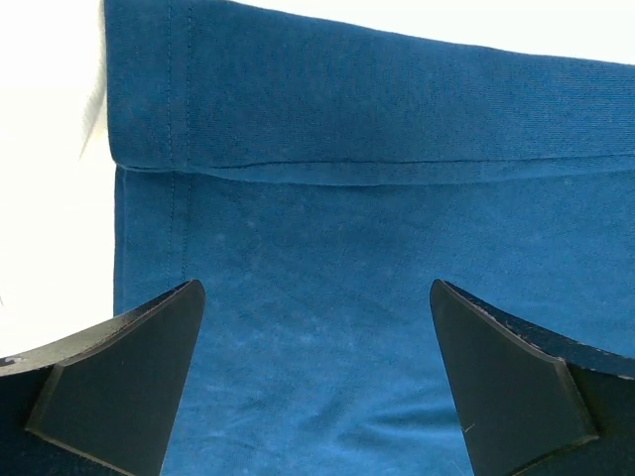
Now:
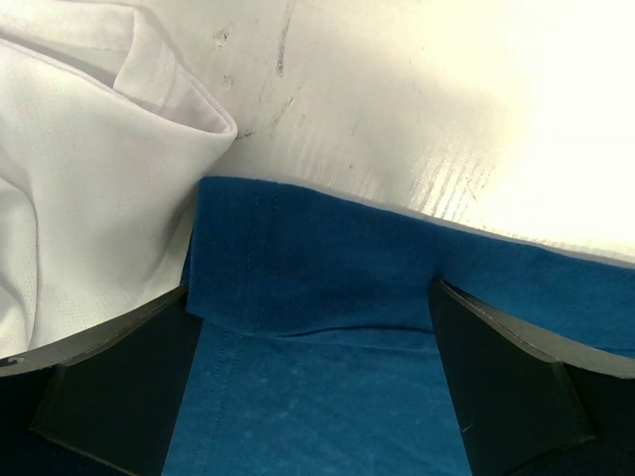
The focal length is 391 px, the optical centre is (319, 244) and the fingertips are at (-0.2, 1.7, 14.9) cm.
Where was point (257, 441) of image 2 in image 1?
[226, 311]
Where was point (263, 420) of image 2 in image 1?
[228, 285]
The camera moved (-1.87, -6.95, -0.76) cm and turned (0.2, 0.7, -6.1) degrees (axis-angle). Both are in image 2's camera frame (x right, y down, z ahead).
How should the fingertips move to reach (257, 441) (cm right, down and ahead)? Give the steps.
Same point in image 1: (226, 311)
Lens distortion: small
Without the rotation = (226, 311) rotated by (-0.2, -0.7, 6.1) degrees = (214, 302)
Shift in y = 302 - 441 = -139 px
Pixels from centre = 302 - 244 = 58 px
Depth = (focal length * move down - pixels from centre * move ahead) / shift = (391 * (-6.95) - 58 * (-0.76)) / (-139) = (-2717.45 - (-44.08)) / (-139) = -2673.37 / (-139) = 19.2 cm
Right of the camera ~ -3.1 cm
Down from the camera ~ 9.8 cm
Offset = (right, down, depth) - fingertips = (-3.1, 9.8, 19.2) - (-0.2, 1.7, 14.9) = (-2.9, 8.1, 4.3) cm
If I closed now, would that point be between the fingertips? no
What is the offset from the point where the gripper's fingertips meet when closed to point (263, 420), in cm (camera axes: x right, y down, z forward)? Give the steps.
Same point in image 1: (228, 285)
Lens distortion: small
Without the rotation = (228, 285) rotated by (-0.2, -0.7, 6.1) degrees = (219, 276)
Shift in y = 276 - 420 = -144 px
Pixels from centre = 276 - 244 = 32 px
Depth = (focal length * move down - pixels from centre * move ahead) / shift = (391 * (-6.95) - 32 * (-0.76)) / (-144) = (-2717.45 - (-24.32)) / (-144) = -2693.13 / (-144) = 18.7 cm
Right of the camera = (x - centre x) * depth / focal length = (263 - 319) * 18.7 / 391 = -2.7 cm
Down from the camera = (y - centre y) * depth / focal length = (420 - 244) * 18.7 / 391 = 8.4 cm
Offset = (right, down, depth) - fingertips = (-2.7, 8.4, 18.7) - (-0.2, 1.7, 14.9) = (-2.5, 6.7, 3.8) cm
If I closed now, would that point be between the fingertips? no
